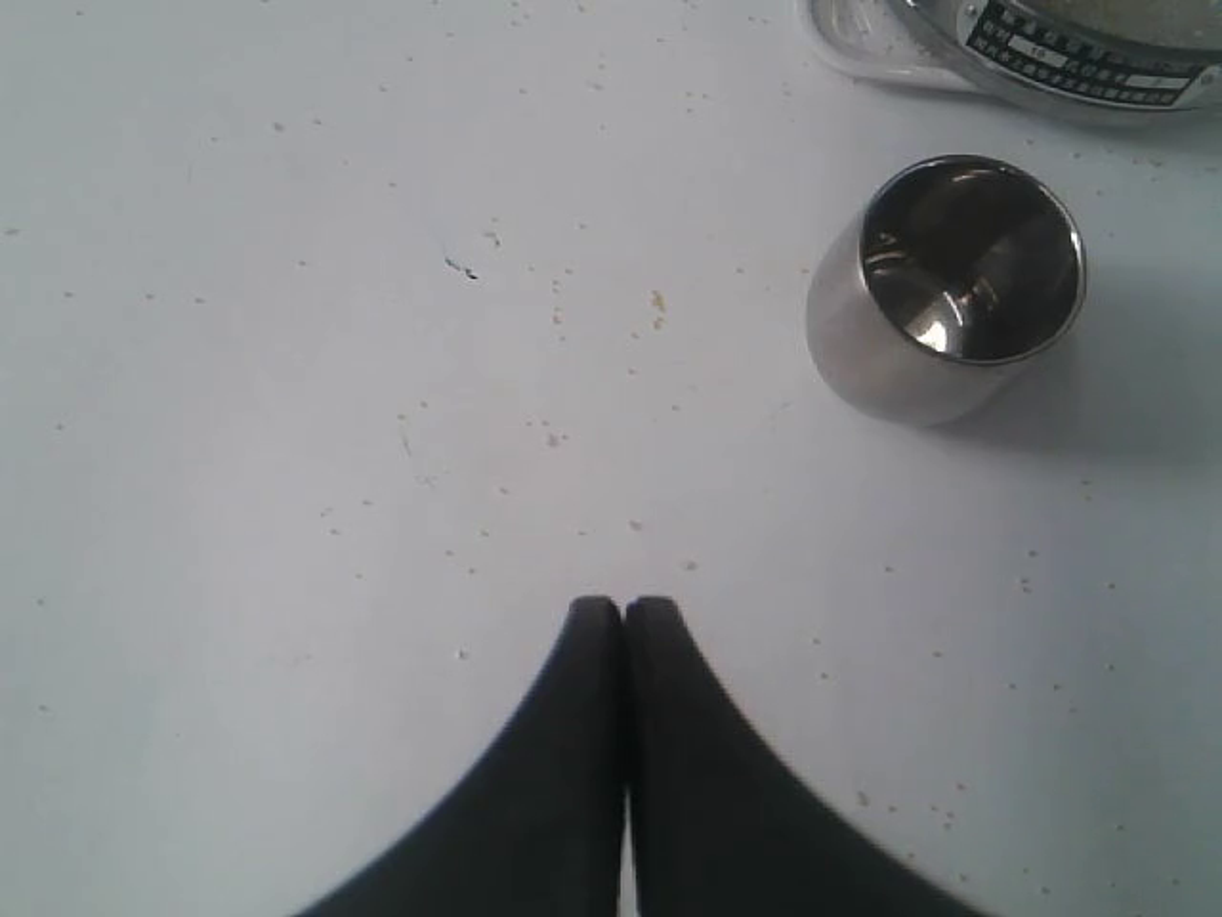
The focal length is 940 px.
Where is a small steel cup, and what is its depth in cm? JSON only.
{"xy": [951, 281], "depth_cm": 33.0}
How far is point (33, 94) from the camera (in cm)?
35.9
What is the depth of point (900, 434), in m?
0.333
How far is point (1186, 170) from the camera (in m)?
0.366
